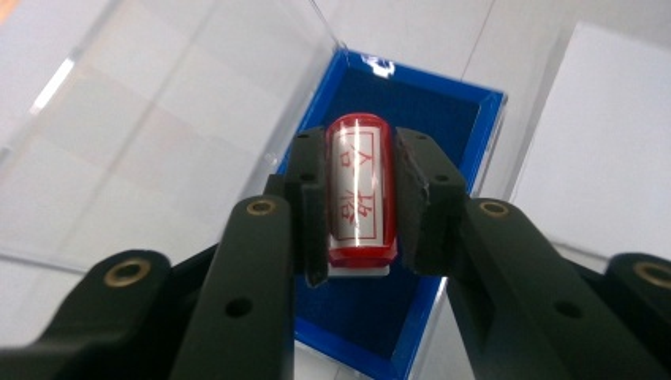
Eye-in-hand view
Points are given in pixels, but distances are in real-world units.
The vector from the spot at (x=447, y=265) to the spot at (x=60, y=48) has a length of 27 cm.
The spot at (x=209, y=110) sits 19 cm from the camera.
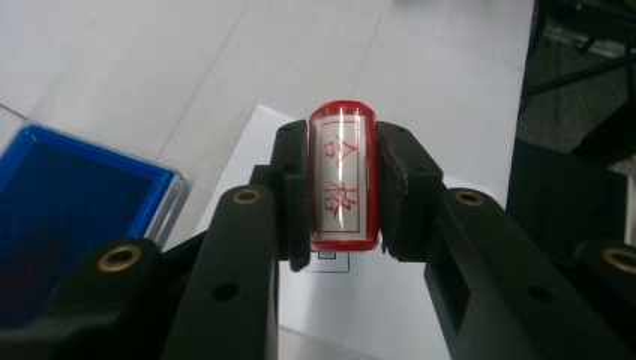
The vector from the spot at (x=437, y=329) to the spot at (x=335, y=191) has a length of 11 cm.
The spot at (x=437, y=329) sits 17 cm from the camera.
